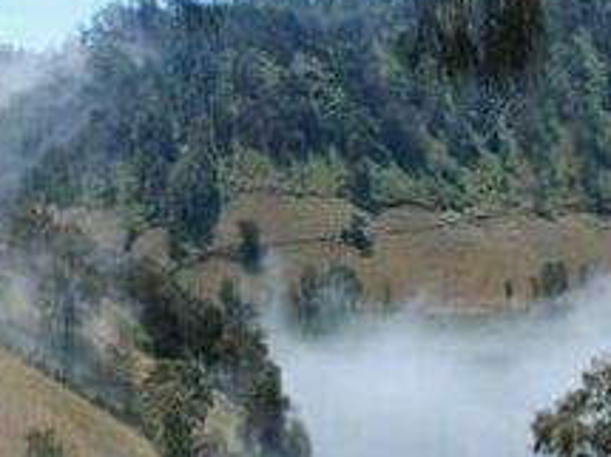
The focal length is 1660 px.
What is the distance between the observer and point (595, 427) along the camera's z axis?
118 ft

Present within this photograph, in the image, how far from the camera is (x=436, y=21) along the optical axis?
7363 mm

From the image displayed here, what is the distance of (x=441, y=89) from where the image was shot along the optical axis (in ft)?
24.5

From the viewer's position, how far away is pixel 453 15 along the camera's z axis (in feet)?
24.1
